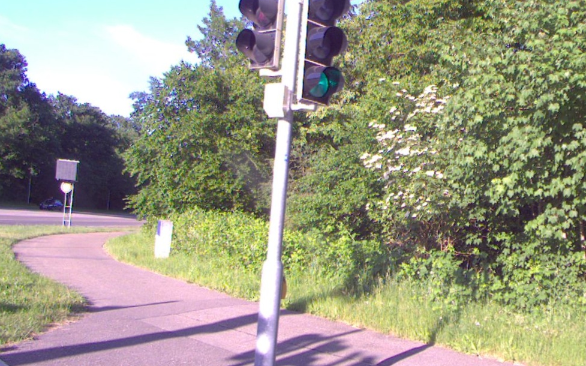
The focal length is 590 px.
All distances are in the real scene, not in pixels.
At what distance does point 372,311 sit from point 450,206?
2.93 m

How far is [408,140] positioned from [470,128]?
1.71 metres

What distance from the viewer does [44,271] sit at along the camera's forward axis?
1290cm

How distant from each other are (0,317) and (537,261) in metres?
7.72

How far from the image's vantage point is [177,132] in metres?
24.3

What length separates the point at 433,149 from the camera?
1253 centimetres

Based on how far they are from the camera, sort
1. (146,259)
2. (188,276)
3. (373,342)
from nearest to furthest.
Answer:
1. (373,342)
2. (188,276)
3. (146,259)

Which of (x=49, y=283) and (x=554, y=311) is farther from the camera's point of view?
(x=49, y=283)

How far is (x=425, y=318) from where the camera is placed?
8.19 meters

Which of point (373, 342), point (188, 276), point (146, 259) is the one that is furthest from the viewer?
point (146, 259)

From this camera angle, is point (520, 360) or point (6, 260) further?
point (6, 260)

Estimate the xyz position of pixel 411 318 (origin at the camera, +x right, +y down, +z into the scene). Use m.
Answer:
(1.73, 1.89, 8.38)

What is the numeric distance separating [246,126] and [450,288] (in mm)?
16485

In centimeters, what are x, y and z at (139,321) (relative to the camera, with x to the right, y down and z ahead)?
(-203, 180, 821)

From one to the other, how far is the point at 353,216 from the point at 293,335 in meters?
8.52

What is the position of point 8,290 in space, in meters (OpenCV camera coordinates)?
(-4.20, 1.58, 9.53)

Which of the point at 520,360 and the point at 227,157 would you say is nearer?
the point at 520,360

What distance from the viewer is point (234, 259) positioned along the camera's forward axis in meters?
14.2

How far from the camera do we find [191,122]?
2496 cm

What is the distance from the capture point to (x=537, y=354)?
263 inches

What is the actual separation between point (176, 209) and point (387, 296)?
16.2 m

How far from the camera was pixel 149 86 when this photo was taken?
90.9 feet

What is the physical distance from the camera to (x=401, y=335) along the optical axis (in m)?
8.00
